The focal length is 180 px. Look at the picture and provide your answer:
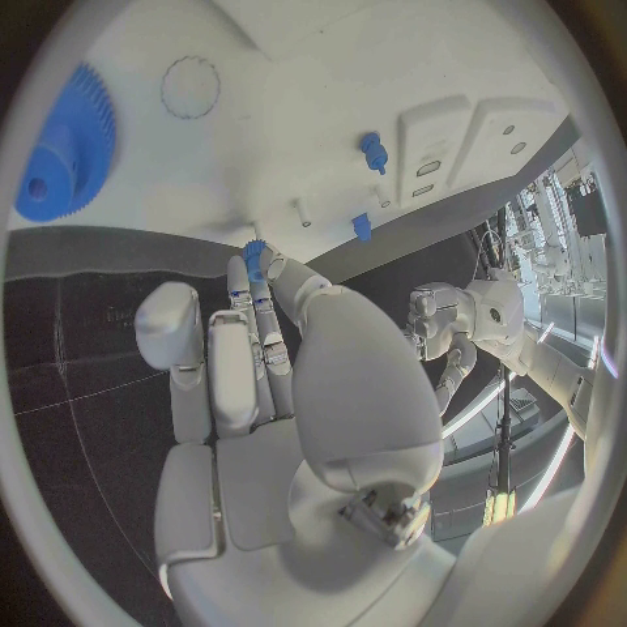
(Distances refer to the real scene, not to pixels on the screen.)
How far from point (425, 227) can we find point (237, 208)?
36.1cm

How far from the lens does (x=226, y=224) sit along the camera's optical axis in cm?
12.7

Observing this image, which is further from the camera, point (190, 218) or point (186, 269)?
point (186, 269)

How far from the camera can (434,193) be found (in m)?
0.16

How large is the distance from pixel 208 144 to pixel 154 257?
0.11 meters

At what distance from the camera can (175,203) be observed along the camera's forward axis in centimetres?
8.3

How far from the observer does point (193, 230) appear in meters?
0.12

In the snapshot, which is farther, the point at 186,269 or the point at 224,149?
the point at 186,269

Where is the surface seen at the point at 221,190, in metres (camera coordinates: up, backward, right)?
(0.062, -0.093, -0.054)

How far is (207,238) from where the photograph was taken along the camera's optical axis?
133 mm

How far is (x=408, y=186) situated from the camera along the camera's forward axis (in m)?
0.14

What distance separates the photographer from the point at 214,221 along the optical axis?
0.12 metres

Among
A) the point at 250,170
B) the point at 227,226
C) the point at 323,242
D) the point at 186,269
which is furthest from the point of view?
the point at 323,242

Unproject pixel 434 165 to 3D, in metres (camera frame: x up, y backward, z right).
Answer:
(0.101, -0.107, 0.110)

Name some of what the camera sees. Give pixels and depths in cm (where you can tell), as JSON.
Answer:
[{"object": "blue gear", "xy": [59, 157]}, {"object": "blue peg", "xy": [374, 152], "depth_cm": 8.8}]

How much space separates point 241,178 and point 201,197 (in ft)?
0.09

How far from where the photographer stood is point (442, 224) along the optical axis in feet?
0.98

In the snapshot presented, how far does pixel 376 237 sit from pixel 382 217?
0.07 meters
